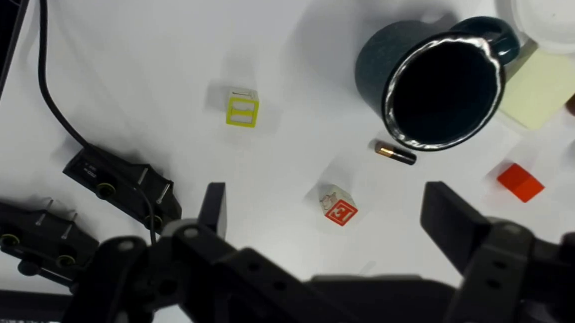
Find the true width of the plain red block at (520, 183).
3.0 cm.
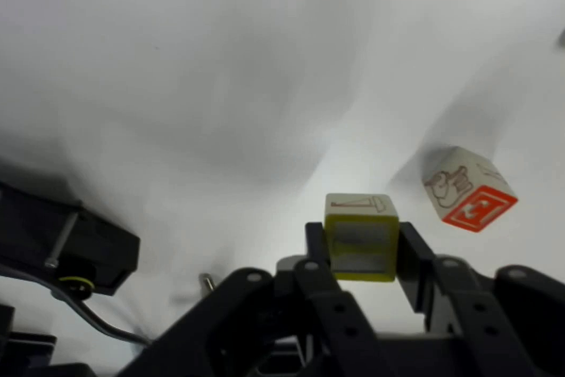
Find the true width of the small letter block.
2.9 cm.
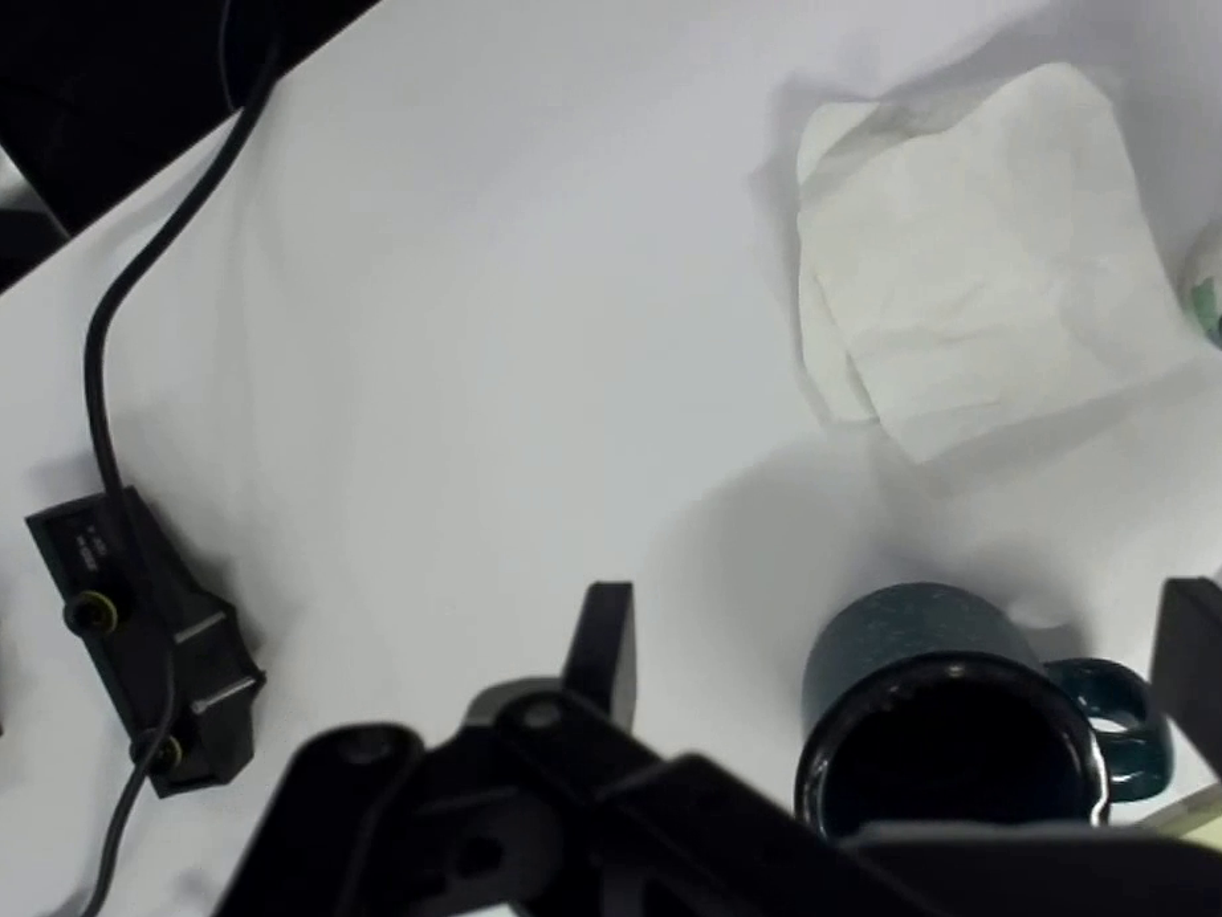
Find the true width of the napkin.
12.5 cm.
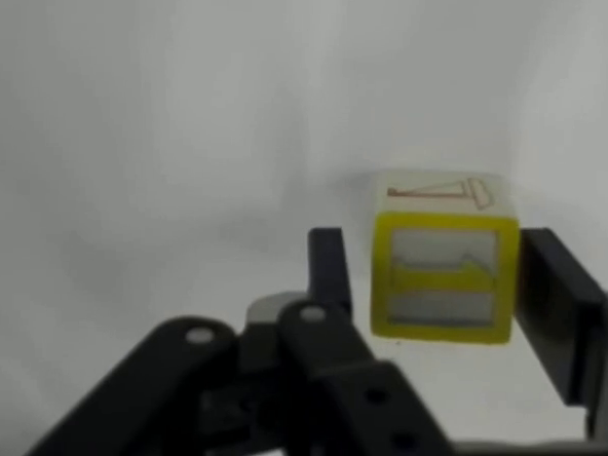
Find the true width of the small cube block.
3.1 cm.
